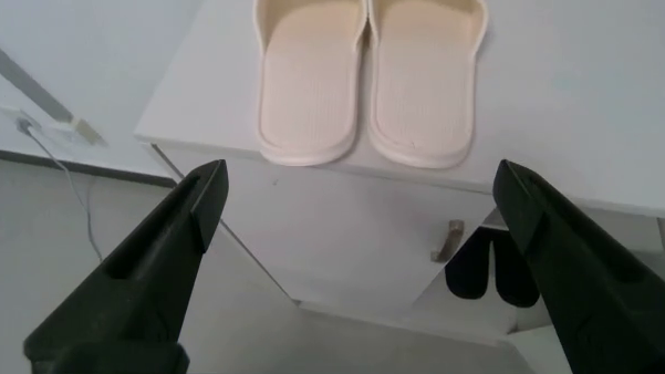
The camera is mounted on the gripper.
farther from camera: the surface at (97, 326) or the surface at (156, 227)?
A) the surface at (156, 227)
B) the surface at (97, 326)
A) the surface at (156, 227)
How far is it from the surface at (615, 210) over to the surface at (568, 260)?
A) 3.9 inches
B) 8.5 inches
B) 8.5 inches
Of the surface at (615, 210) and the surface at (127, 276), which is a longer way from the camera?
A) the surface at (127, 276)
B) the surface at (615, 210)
B) the surface at (615, 210)
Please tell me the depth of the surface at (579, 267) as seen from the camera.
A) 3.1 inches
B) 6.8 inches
A) 3.1 inches
